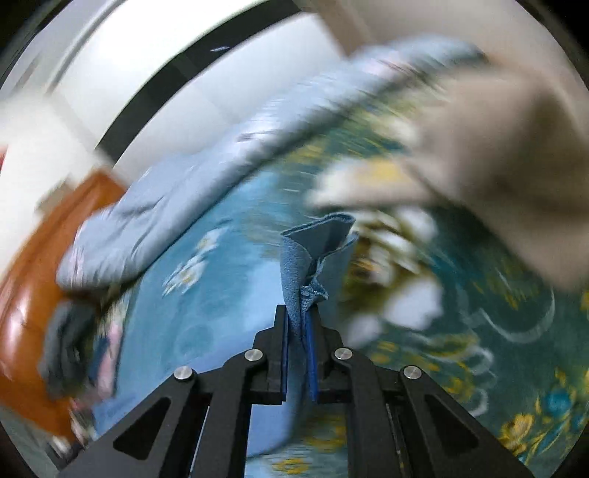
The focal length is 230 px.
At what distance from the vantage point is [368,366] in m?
0.07

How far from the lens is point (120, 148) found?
1364 millimetres

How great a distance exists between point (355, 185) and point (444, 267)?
0.16 meters

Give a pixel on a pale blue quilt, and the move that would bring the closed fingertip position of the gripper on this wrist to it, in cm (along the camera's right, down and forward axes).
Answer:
[206, 176], offset (-25.4, -26.2, 47.3)

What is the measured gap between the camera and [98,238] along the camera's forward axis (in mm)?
716

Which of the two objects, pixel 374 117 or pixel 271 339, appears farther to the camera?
pixel 374 117

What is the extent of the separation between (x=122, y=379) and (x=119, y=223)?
0.72m

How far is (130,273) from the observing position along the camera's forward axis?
0.66 meters

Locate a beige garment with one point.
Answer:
(496, 176)

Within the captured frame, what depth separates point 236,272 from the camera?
1.118 ft

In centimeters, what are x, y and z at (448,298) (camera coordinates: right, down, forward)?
(12.1, 3.5, 14.5)

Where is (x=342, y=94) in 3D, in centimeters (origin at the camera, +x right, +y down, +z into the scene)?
(11.9, -39.1, 44.7)

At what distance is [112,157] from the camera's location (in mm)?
1386

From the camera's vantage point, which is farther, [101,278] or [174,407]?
[101,278]

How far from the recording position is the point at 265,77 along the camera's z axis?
4.274 feet

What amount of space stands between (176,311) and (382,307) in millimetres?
372

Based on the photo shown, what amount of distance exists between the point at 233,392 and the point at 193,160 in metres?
1.49

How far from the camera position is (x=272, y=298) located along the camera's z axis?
0.862ft

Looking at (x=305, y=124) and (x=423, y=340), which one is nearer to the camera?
(x=423, y=340)
